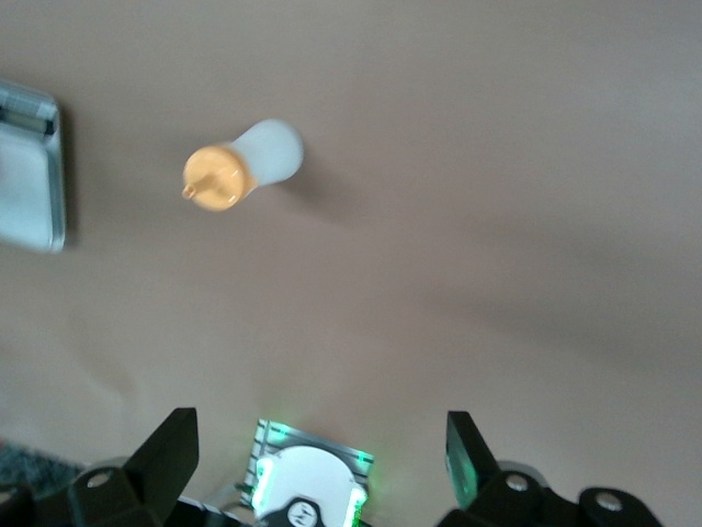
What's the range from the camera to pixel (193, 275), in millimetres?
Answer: About 593 mm.
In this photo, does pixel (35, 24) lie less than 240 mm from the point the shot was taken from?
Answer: no
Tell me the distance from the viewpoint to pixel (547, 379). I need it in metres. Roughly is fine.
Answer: The depth is 0.57 m.
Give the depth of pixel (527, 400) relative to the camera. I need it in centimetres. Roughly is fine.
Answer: Approximately 59 cm.
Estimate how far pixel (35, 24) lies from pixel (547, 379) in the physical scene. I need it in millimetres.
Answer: That's roughly 769 mm.
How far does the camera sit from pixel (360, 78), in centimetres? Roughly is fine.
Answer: Roughly 46 cm.
